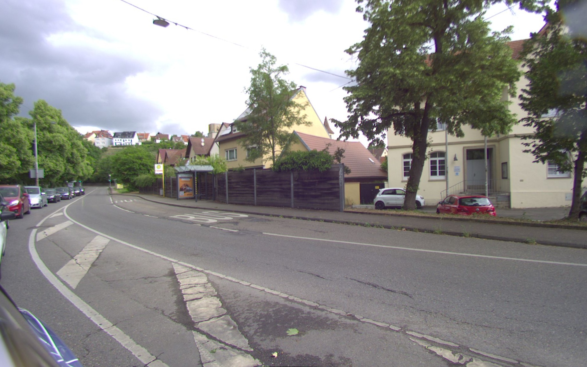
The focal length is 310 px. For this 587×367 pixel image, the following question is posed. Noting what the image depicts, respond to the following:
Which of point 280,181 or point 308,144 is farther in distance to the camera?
point 308,144

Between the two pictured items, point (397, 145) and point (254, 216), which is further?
point (397, 145)

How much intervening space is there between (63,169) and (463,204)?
57272mm

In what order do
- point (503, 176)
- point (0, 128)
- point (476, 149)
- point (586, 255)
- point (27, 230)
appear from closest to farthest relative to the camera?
point (586, 255)
point (27, 230)
point (503, 176)
point (476, 149)
point (0, 128)

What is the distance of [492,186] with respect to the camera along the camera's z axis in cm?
2268

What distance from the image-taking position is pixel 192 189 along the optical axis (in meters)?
26.7

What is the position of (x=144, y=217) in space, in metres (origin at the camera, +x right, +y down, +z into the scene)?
(-7.45, 1.74, 15.72)

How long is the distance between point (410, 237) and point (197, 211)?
12661 millimetres

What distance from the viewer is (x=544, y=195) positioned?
18.9m

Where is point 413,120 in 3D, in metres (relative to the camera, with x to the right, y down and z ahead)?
(5.86, -2.85, 14.35)

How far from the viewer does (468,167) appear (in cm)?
2343

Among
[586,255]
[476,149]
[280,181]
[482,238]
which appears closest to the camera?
[586,255]

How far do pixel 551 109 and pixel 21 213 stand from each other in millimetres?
22085

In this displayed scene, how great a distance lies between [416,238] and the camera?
8.02 meters

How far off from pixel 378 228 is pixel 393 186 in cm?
1607

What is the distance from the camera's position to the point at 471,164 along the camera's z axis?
76.7ft

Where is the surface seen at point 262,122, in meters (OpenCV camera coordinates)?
(-1.50, -3.27, 17.19)

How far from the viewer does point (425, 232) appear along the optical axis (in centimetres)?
877

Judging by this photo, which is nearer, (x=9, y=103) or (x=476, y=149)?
(x=476, y=149)

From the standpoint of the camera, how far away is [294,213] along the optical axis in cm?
1336

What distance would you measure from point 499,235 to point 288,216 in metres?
7.46

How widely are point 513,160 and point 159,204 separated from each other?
25745 mm

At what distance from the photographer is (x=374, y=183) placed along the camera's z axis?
101 feet
